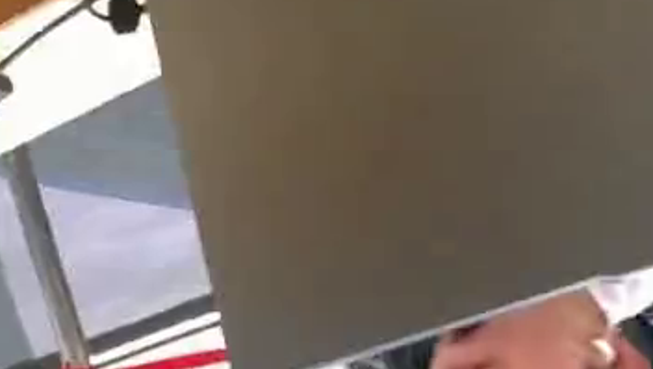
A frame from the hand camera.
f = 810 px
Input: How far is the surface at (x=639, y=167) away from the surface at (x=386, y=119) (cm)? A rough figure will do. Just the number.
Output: 8
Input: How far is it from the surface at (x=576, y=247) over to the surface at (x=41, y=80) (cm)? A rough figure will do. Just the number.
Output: 40
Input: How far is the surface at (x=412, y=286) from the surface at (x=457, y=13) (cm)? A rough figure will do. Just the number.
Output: 11
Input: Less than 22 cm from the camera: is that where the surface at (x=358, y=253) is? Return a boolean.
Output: False
